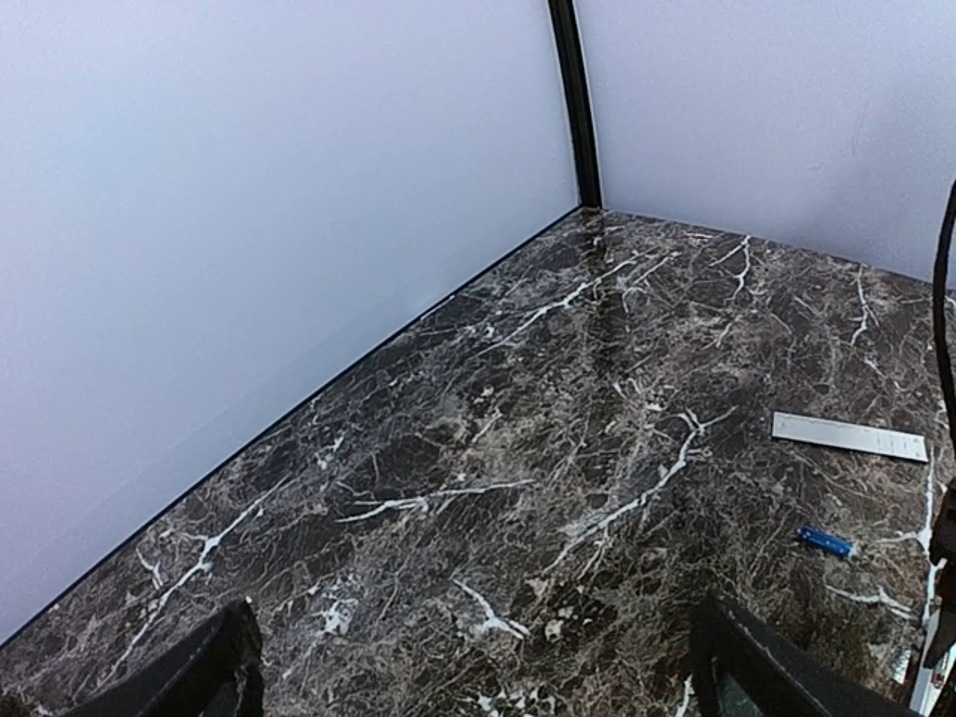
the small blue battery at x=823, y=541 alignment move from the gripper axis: 0.25 metres right; 0.15 metres down
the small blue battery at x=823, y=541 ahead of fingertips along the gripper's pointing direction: 0.15 metres
